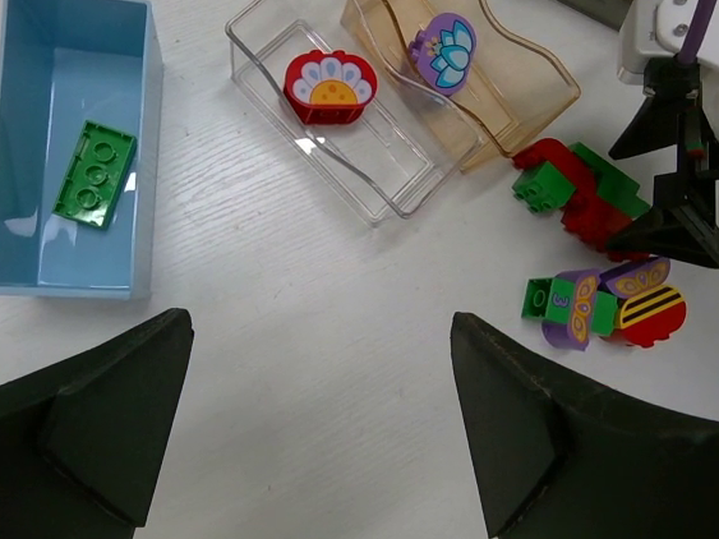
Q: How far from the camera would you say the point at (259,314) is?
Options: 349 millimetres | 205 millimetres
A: 349 millimetres
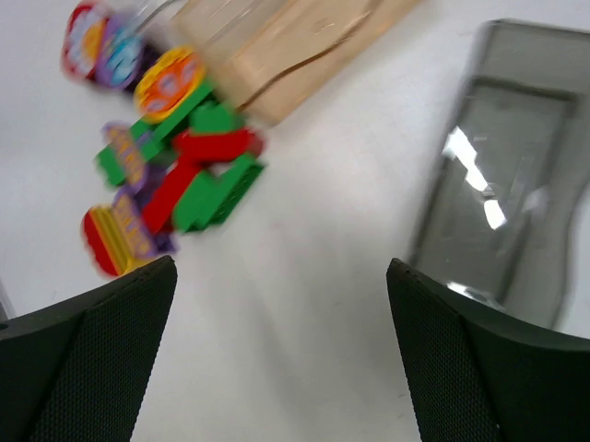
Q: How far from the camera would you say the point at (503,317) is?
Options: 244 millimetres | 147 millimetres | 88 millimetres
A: 88 millimetres
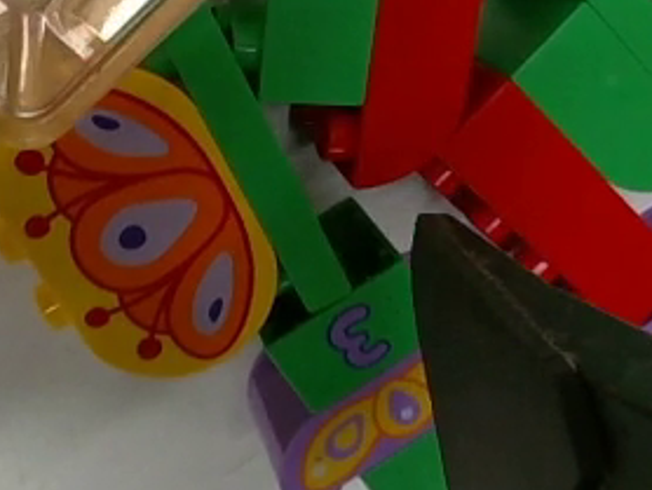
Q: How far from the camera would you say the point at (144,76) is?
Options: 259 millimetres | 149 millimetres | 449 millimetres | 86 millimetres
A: 149 millimetres
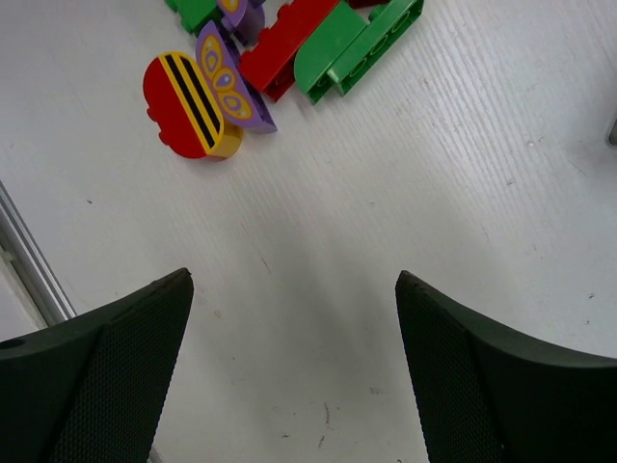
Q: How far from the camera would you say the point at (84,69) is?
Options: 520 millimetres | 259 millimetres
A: 259 millimetres
